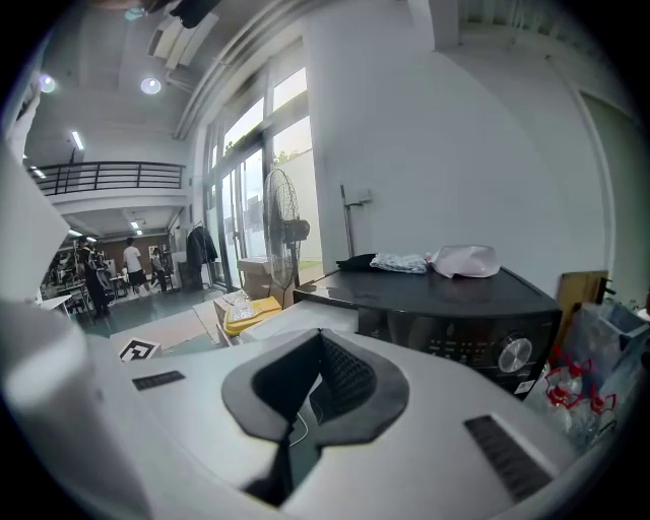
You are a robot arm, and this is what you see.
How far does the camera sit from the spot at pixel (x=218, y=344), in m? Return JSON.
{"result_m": 1.30}
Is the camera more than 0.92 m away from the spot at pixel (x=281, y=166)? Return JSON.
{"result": true}
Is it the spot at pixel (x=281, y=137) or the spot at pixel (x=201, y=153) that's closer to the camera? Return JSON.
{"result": "spot at pixel (x=281, y=137)"}
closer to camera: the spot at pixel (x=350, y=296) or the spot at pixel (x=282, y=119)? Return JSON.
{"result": "spot at pixel (x=350, y=296)"}
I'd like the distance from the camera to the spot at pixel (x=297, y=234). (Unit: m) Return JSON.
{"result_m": 1.01}
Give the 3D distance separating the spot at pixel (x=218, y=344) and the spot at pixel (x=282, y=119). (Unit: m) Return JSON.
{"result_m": 2.86}
